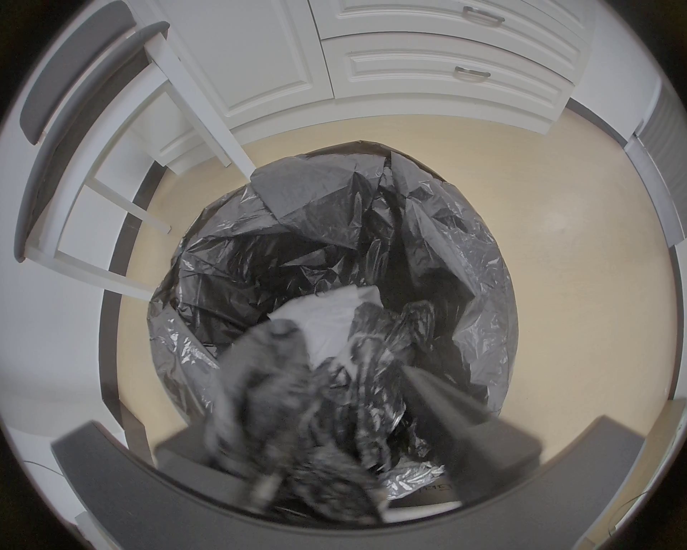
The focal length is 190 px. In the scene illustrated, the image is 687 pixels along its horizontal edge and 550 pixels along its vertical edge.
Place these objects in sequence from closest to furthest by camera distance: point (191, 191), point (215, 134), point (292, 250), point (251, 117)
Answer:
point (292, 250) < point (215, 134) < point (251, 117) < point (191, 191)

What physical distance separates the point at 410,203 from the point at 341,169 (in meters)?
0.053

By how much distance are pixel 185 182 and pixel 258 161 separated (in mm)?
412

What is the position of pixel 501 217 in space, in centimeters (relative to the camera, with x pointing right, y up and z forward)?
(35.4, 12.9, 32.7)

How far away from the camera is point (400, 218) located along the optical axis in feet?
0.382

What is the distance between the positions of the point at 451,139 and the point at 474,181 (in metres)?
0.168

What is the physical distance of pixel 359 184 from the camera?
0.119 meters

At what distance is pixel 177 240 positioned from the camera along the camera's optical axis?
492 mm

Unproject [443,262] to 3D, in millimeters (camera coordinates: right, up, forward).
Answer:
(53, 7, 91)

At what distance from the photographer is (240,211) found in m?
0.127

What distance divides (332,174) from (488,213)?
400 mm

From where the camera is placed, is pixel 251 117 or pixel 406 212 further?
pixel 251 117

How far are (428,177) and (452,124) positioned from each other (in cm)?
59.5

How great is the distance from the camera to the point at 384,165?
4.39 inches

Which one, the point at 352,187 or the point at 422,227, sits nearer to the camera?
the point at 422,227

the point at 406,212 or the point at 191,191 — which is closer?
the point at 406,212

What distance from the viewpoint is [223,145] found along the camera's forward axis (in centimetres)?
22.6

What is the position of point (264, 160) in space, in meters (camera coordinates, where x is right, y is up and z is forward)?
(-0.254, 0.368, 0.508)

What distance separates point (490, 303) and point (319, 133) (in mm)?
645

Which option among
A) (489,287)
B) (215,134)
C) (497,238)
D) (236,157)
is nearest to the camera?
(489,287)

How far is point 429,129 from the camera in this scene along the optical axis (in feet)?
1.415

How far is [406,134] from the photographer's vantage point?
43.8 cm

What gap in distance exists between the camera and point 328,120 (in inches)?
19.71
